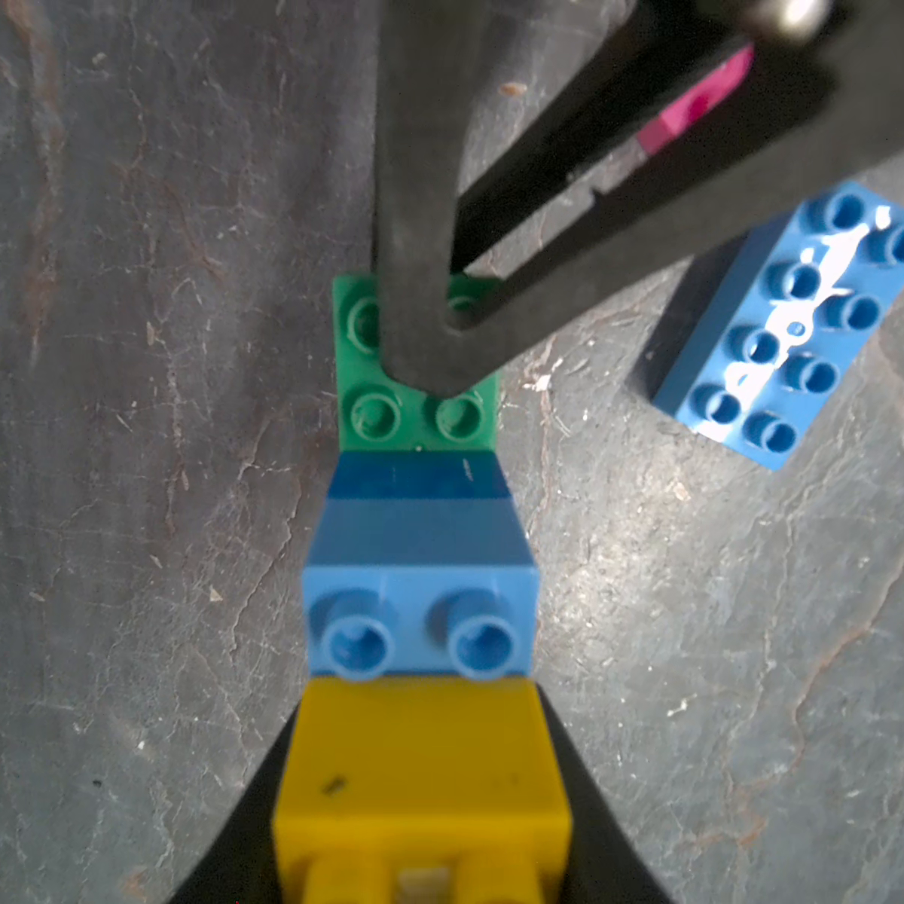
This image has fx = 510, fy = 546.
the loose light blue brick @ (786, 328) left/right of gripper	right
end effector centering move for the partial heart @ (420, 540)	right: 0.1 cm, up: 4.3 cm
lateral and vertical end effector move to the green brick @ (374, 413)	left: 0.7 cm, up: 4.9 cm
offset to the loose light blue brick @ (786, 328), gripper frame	right: 9.4 cm, up: 5.4 cm, forward: 6.3 cm
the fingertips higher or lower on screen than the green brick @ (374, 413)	lower
